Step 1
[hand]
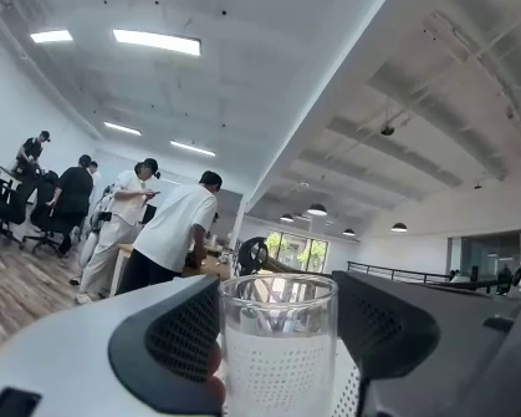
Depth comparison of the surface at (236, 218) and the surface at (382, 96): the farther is the surface at (236, 218).
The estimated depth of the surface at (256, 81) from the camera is 9.2 feet.
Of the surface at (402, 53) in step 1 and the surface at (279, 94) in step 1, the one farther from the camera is the surface at (279, 94) in step 1.
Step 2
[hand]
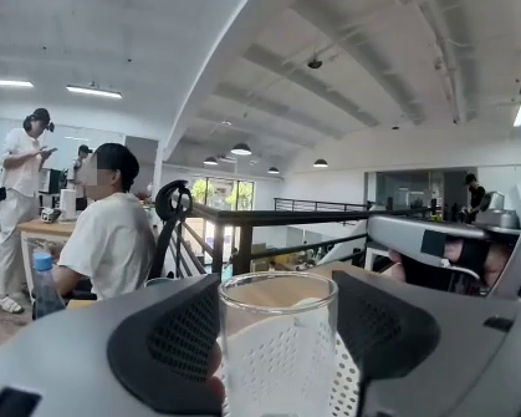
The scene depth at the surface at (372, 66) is 8.2 feet.
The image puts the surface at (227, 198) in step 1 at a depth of 17.9 feet.
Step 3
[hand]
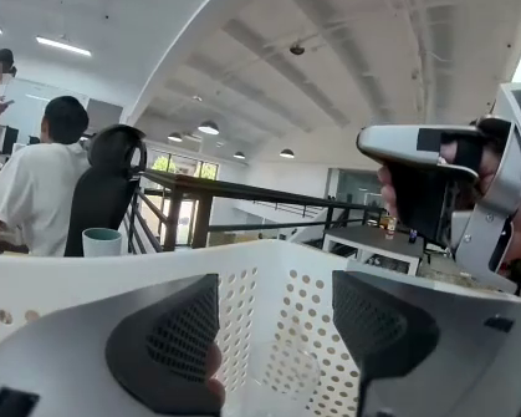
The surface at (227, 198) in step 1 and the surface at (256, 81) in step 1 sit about 11.0 feet from each other.
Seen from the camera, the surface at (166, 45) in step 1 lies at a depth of 4.9 feet.
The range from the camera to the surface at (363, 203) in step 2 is 20.3 feet.
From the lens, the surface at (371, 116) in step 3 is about 15.8 feet away.
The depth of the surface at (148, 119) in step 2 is 13.9 feet.
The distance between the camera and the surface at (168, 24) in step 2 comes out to 6.5 feet.
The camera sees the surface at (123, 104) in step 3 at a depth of 11.9 feet.
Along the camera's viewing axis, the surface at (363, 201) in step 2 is 20.2 feet out.
